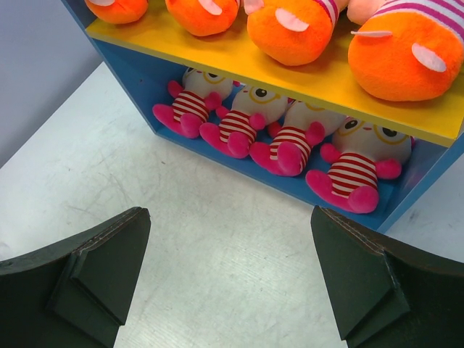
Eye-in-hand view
In which direction and by how much should the end effector translate sideways to align with the yellow shelf board at [324, 83]?
9.8 centimetres right

In which direction and by how much should the end effector translate sideways to align with the doll at [257, 106]?
5.2 centimetres right

What's the forward offset of the doll at [257, 106] from the fingertips along the tool axis?
About 35.1 centimetres

How far forward along the tool axis does the yellow shelf board at [324, 83] sit relative to the gripper's fingertips?
About 17.4 centimetres

